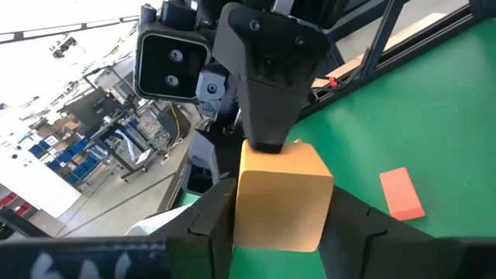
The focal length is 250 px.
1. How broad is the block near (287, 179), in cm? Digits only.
3.0
